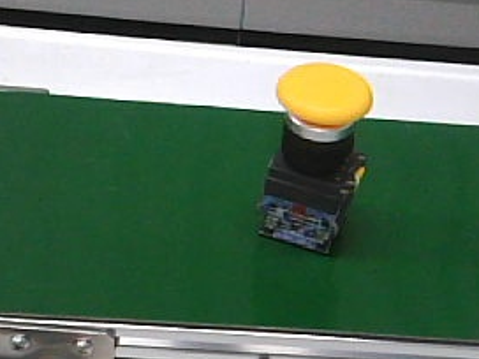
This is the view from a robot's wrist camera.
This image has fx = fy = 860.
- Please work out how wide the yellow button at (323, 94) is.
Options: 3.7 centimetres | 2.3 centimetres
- 3.7 centimetres
